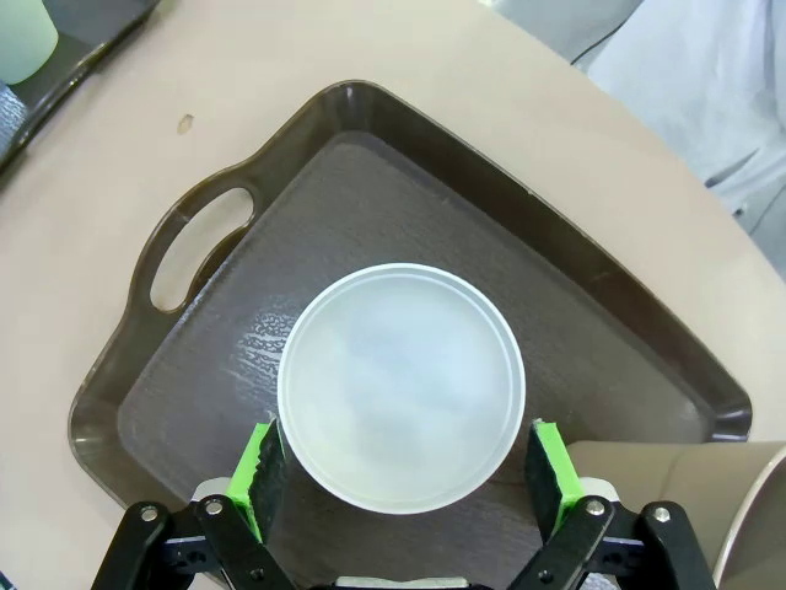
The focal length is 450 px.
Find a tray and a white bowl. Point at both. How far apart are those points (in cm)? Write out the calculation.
Tray: at (361, 183), depth ≈ 26.4 cm
White bowl: at (402, 368), depth ≈ 22.6 cm
Offset across the image ≈ 10.9 cm
Depth offset = 26.4 - 22.6 = 3.8 cm
Total distance = √(offset across the image² + depth offset²) = √(10.9² + 3.8²) = 11.5 cm
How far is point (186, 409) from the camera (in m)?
0.228
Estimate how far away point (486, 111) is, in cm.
28.6
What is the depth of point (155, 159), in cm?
25.1
